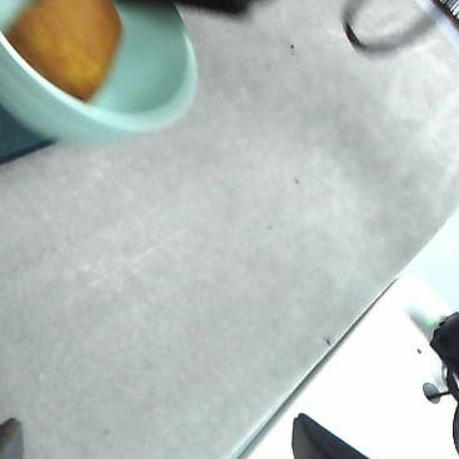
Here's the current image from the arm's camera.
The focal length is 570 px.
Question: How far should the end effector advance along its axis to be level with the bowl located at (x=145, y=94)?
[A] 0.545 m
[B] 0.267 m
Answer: B

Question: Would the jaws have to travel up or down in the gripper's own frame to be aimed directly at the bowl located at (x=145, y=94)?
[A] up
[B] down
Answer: A

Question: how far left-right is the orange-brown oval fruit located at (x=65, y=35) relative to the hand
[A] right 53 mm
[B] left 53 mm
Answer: B

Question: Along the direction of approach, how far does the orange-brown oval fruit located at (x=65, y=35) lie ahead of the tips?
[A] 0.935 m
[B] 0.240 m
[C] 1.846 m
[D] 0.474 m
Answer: B

